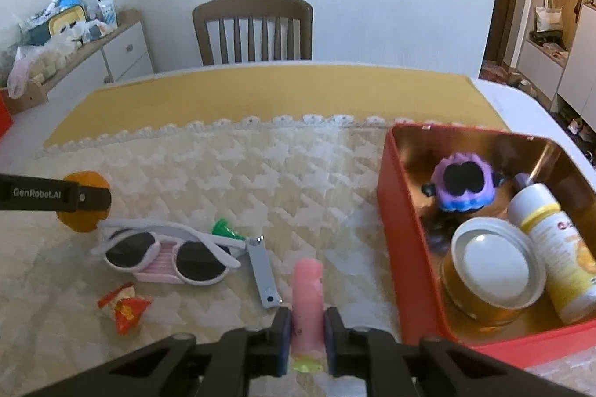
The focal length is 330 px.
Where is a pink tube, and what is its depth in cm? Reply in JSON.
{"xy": [307, 278], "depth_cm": 15.1}
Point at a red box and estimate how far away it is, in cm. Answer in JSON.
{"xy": [415, 149], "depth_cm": 25.6}
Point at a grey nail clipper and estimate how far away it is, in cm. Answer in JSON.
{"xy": [258, 254], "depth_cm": 22.9}
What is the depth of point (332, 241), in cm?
24.9
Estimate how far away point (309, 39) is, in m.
0.841
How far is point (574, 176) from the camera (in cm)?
21.7
